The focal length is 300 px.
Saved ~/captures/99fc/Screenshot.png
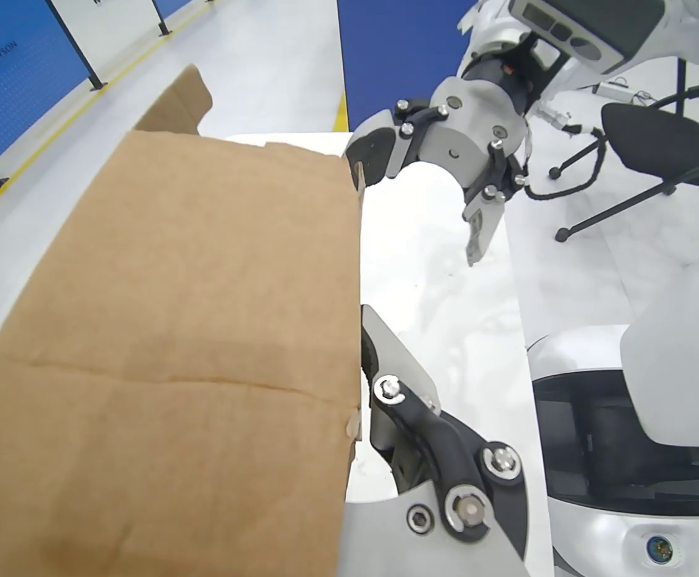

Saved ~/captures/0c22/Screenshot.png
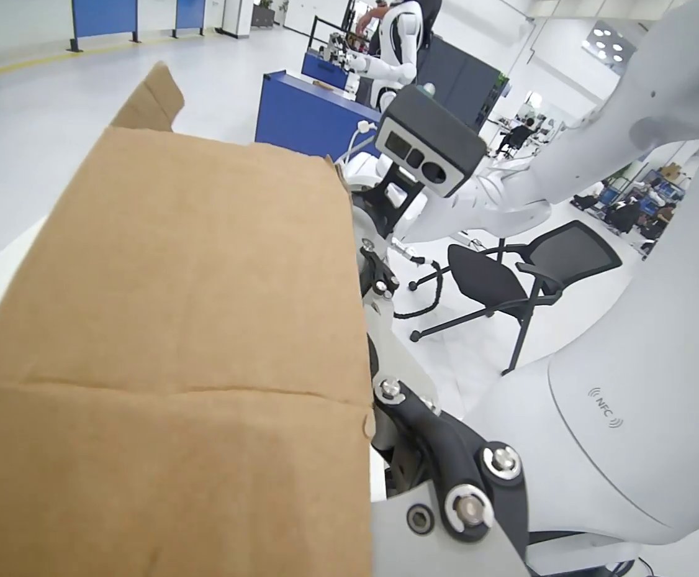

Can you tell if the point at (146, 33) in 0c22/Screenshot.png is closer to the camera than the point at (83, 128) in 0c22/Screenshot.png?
no
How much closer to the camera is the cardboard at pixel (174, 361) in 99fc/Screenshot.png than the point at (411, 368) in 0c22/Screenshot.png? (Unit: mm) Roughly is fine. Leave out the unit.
32
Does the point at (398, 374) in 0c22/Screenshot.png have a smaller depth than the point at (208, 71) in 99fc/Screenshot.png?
yes
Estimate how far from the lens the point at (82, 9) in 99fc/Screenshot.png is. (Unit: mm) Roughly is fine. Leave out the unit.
2529
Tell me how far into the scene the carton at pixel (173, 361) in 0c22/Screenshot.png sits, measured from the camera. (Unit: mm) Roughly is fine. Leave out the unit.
60
